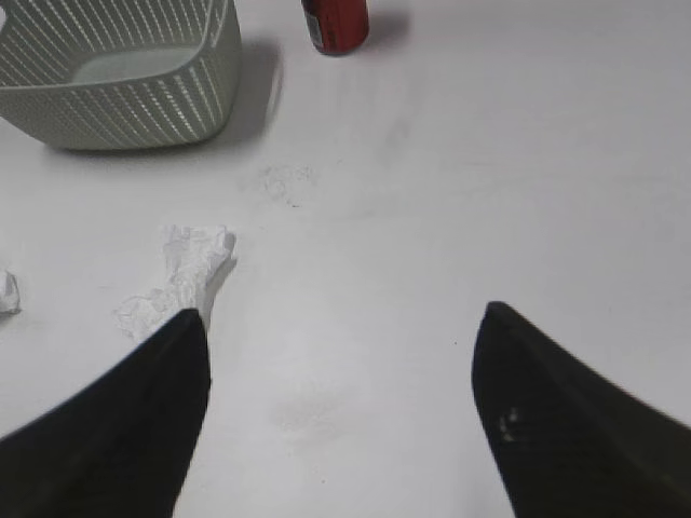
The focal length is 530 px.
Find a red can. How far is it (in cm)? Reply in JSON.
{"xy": [337, 22], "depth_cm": 45.1}
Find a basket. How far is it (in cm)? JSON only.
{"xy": [168, 83], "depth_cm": 37.5}
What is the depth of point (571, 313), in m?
0.33
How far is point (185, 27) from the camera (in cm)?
49.7
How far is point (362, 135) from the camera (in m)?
0.43
